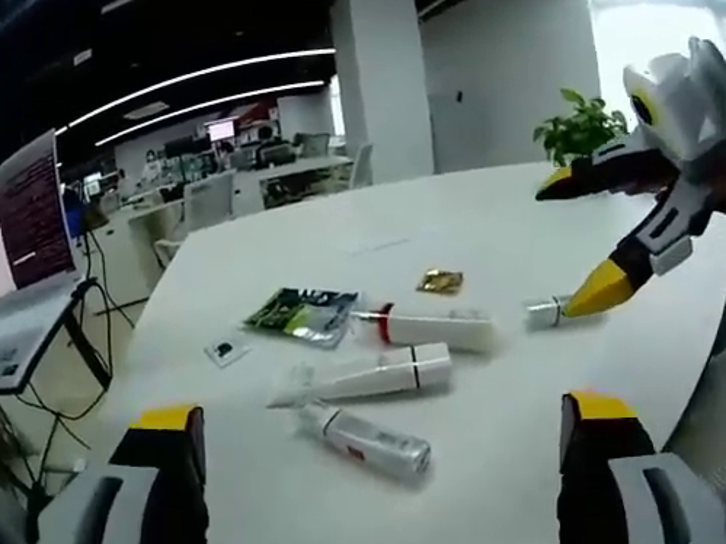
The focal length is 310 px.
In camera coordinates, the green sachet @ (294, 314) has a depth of 0.43 meters.
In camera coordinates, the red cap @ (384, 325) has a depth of 0.34 meters.
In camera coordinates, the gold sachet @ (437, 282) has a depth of 0.46 meters.
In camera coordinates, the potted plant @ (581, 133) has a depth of 0.73 meters.
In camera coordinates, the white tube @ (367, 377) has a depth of 0.28 meters.
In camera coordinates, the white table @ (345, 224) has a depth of 0.80 meters.
